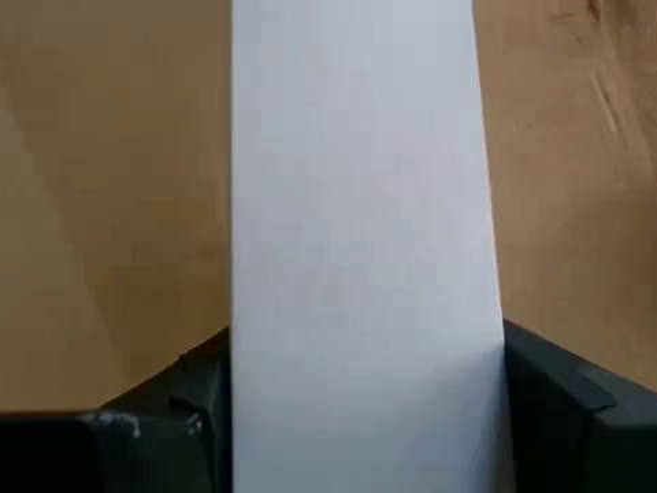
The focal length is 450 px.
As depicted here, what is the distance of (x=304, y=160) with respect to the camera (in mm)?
77

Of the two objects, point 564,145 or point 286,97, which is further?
point 564,145

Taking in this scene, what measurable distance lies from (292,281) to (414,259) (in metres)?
0.02

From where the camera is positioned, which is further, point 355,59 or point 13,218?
point 13,218

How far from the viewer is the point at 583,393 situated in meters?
0.06

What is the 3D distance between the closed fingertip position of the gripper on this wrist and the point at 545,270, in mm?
66

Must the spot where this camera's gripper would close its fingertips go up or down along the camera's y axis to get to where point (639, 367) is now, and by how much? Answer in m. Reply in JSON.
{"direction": "down", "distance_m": 0.021}

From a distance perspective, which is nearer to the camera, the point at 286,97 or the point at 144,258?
the point at 286,97

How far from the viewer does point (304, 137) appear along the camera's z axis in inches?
3.05

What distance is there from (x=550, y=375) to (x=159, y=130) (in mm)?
117

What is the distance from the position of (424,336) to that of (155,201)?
0.301 feet

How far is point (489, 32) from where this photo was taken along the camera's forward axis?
0.13 m

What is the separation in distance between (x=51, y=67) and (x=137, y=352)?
8.7 cm

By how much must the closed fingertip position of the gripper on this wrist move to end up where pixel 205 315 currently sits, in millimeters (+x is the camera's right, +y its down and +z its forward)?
(-47, 2, 24)

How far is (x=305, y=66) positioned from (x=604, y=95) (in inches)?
4.24

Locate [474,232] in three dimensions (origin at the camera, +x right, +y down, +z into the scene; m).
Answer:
(0.026, -0.003, 0.078)

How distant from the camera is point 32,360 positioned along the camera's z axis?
0.13 metres

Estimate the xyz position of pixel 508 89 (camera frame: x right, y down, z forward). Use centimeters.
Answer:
(5.5, -4.8, 13.5)

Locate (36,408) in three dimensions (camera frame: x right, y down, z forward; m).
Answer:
(-0.088, 0.049, 0.132)

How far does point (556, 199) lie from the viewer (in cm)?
13.8

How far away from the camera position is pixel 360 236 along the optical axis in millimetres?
76

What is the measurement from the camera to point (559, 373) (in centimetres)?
6.9

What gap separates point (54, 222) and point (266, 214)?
8.8 centimetres

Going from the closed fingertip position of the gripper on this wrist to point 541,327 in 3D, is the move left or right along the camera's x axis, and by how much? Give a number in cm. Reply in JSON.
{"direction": "right", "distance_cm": 5.7}

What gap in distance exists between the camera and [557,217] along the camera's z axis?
138mm
